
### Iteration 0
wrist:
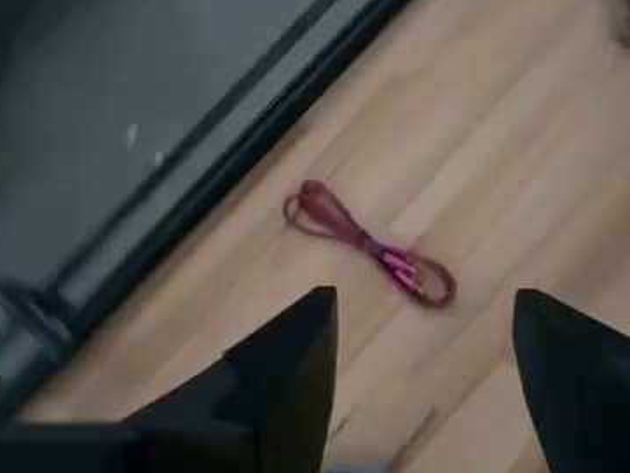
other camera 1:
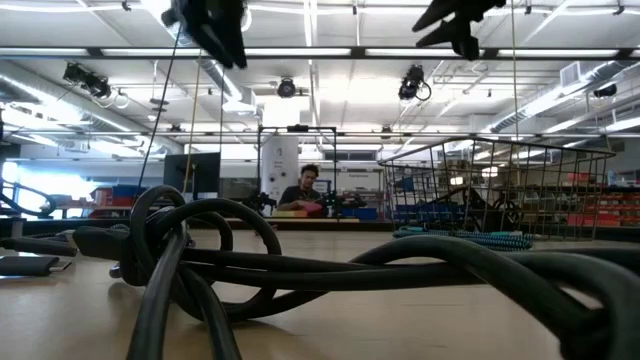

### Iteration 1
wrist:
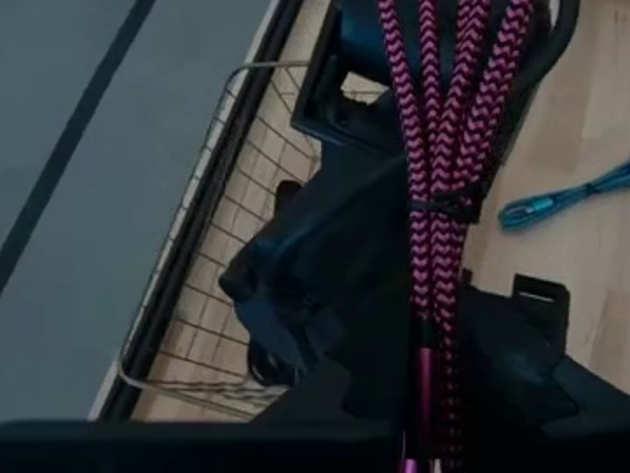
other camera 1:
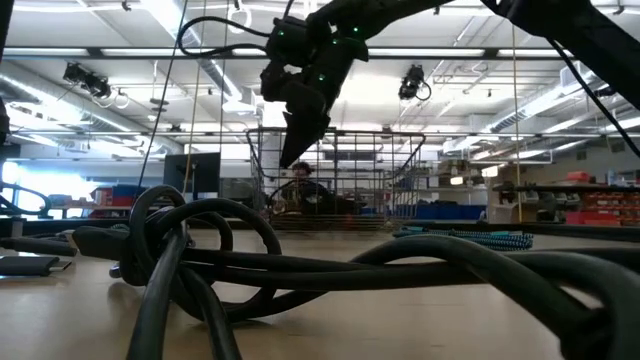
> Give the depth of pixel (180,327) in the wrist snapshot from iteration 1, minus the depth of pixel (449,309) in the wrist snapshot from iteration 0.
0.206 m.
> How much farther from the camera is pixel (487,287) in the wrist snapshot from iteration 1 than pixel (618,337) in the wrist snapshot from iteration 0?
0.424 m.
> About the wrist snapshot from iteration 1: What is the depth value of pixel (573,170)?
Approximately 0.519 m.
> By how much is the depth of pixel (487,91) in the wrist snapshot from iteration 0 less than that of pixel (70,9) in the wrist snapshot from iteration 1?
1.708 m.
